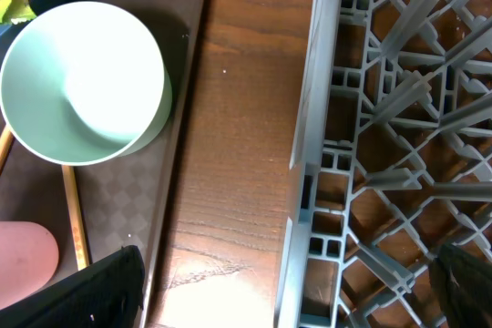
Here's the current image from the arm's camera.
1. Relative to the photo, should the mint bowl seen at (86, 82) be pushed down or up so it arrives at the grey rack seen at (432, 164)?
down
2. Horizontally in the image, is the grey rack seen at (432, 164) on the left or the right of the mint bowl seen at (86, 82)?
right
